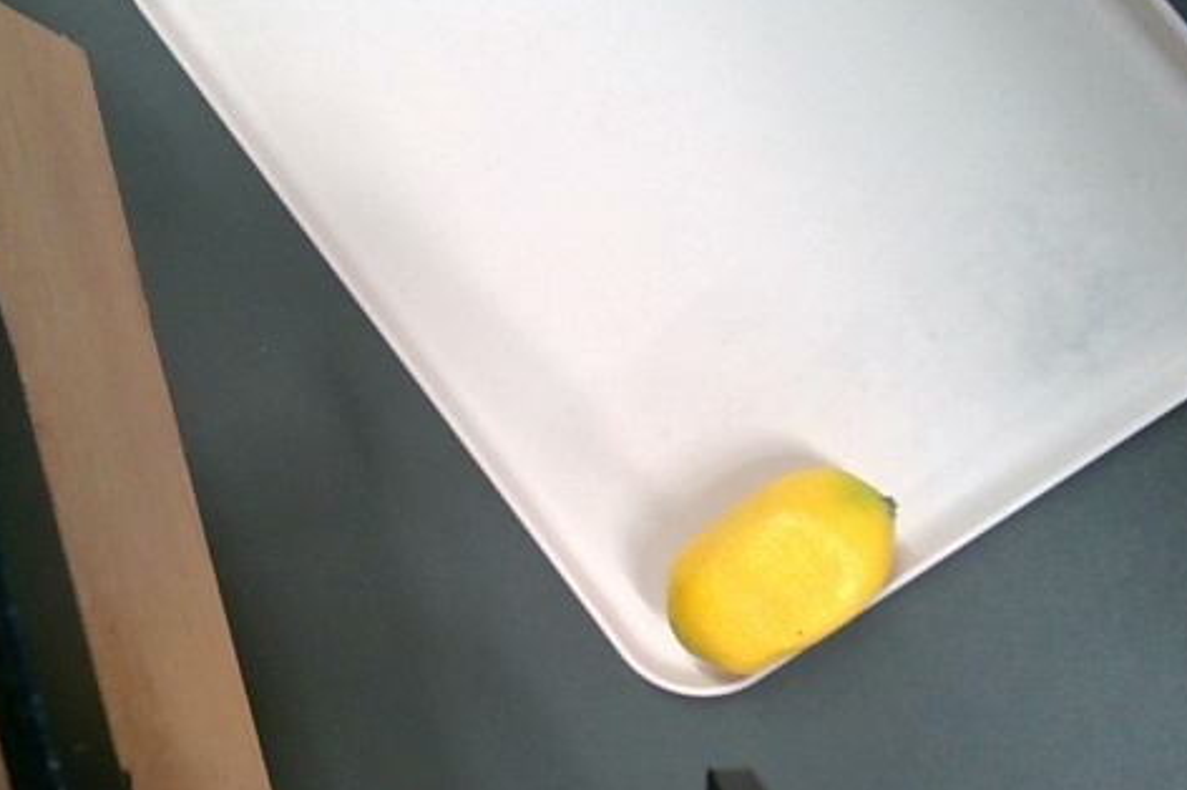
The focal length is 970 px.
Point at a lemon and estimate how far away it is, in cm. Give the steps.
Position in the image: (793, 564)
Opposite edges: (679, 638), (888, 499)
Span in pixels = √((888 - 679)² + (638 - 499)²) = 251 px
Real span ≈ 8.4 cm
Distance = focal length · real span / span in pixels = 970 · 8.4 / 251 = 32.5 cm
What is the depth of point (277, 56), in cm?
38.3
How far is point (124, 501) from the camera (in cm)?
20.9
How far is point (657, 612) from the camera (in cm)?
36.9
